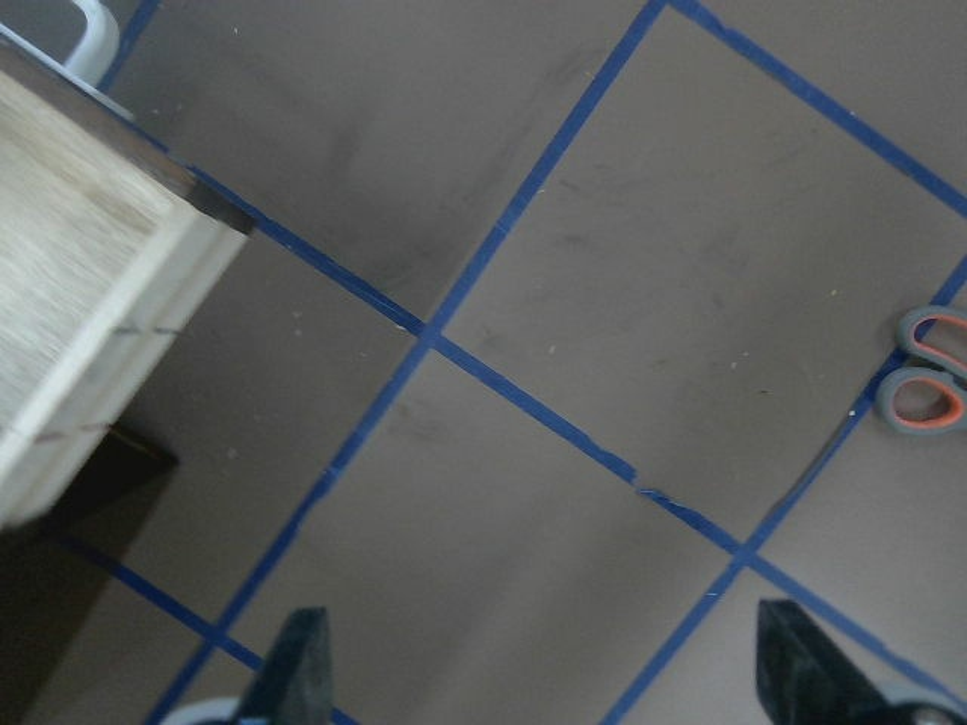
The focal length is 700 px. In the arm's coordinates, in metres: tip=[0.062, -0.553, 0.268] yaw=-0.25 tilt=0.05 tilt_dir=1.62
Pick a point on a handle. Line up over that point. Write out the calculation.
Handle: at (945, 385)
Going straight down, the gripper lands at: (516, 432)
Error right in the image ≈ 0.251 m
Error up in the image ≈ 0.024 m
Image right, in the arm's axes = (cos(yaw), sin(yaw)) = (cos(-0.25), sin(-0.25)) = (0.969, -0.247)
Image up, in the arm's axes = (-sin(yaw), cos(yaw)) = (0.247, 0.969)
Move = error right * image right + error up * image up = 0.251 * (0.969, -0.247) + 0.024 * (0.247, 0.969) = (0.249, -0.039) m
New position = tip + move = (0.062, -0.553) + (0.249, -0.039) = (0.311, -0.592) m
Length of the move = sqrt(0.249^2 + (-0.039)^2) = 0.252 m
Lined up already (within 0.02 m)? 0.252 >= 0.02, so no
